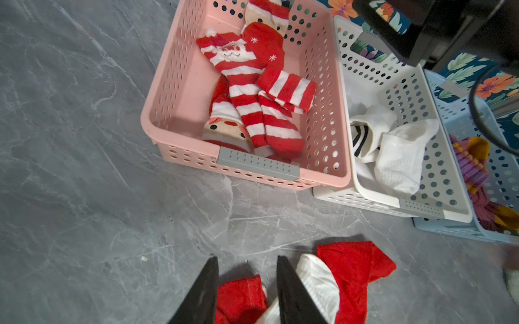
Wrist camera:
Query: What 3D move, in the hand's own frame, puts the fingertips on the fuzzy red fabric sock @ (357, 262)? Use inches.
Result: 5.6 to the right; 5.2 down; 3.8 forward
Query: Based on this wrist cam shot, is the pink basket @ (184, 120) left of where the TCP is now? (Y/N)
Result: Y
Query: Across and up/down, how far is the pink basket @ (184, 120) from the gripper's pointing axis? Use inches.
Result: 3.4 to the left; 1.0 up
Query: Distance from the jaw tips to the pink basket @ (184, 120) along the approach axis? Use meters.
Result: 0.176
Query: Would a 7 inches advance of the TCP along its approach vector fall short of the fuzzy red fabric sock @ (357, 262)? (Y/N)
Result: N
